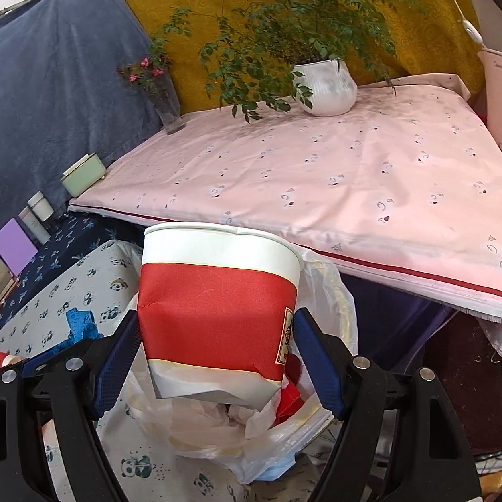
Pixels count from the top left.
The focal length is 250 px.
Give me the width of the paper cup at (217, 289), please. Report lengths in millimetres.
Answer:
It measures about 74 mm.
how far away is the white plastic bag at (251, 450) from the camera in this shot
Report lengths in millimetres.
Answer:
Estimated at 134 mm.
